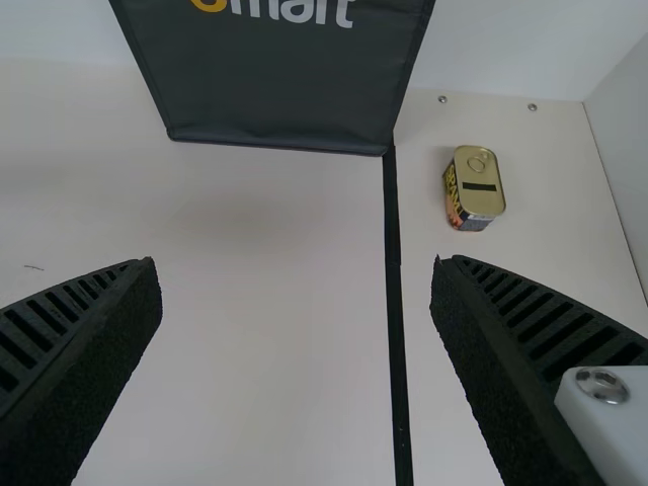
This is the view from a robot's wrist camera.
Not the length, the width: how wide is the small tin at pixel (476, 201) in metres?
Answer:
0.06
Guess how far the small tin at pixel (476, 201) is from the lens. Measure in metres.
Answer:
0.46
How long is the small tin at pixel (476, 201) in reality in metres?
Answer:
0.11
